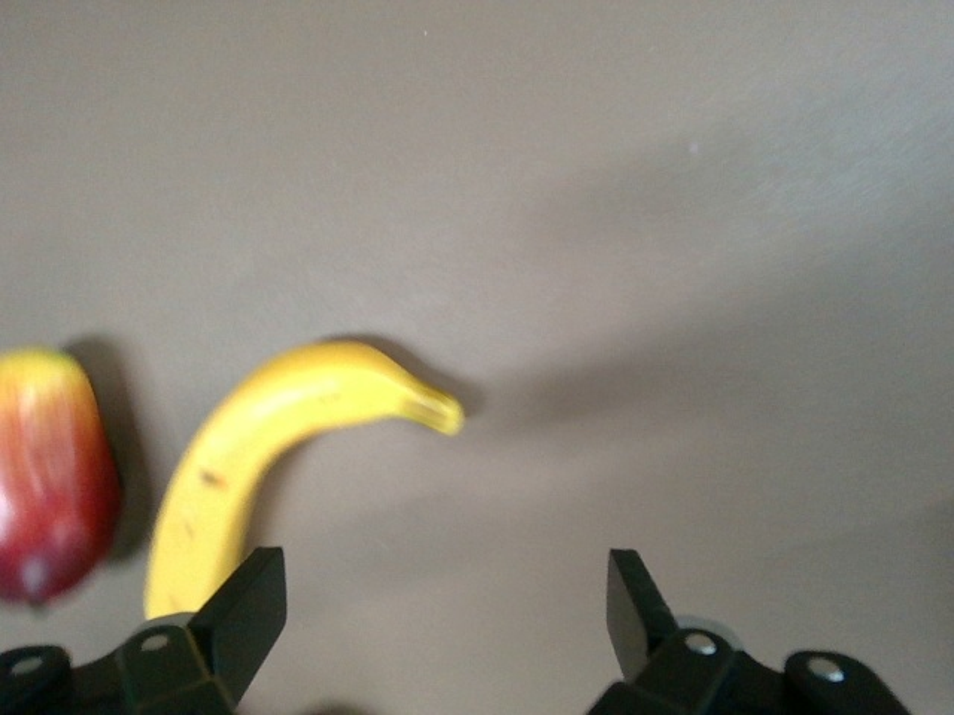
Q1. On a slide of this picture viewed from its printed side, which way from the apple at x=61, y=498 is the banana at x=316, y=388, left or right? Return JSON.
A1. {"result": "right"}

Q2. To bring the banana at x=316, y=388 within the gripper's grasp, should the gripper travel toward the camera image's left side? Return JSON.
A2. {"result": "yes"}

